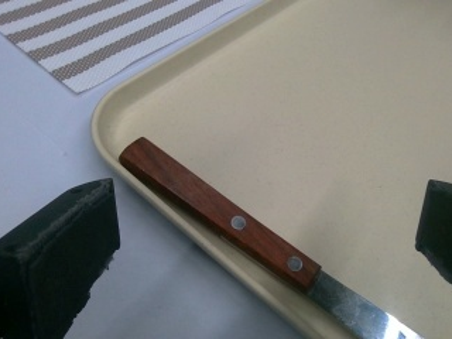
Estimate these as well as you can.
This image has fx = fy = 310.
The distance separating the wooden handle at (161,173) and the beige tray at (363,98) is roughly 138 mm.
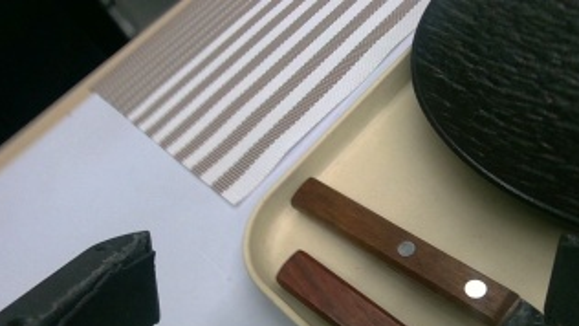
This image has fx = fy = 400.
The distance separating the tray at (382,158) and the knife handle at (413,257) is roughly 63 mm.
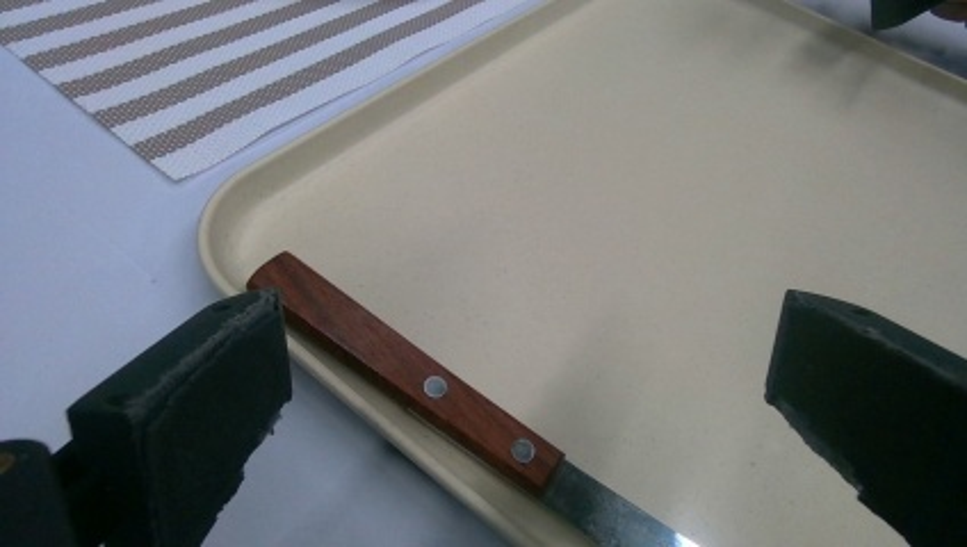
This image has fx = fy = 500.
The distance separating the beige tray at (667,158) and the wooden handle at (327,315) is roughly 166 mm.
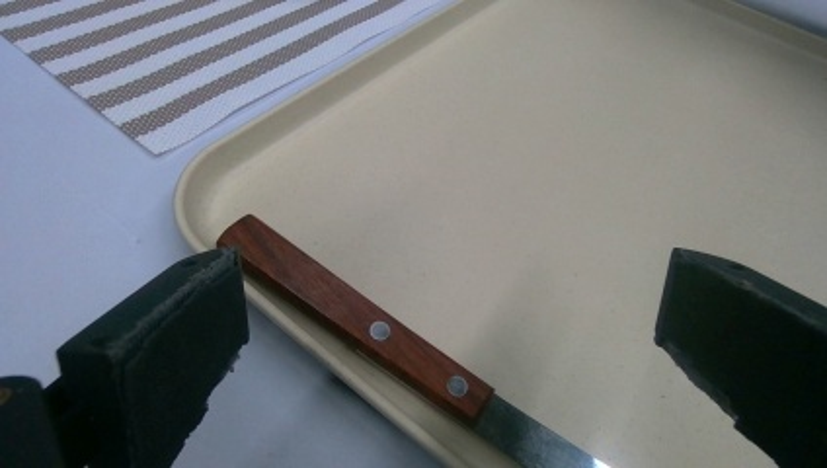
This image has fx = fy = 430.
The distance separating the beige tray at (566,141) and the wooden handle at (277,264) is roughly 149 mm.
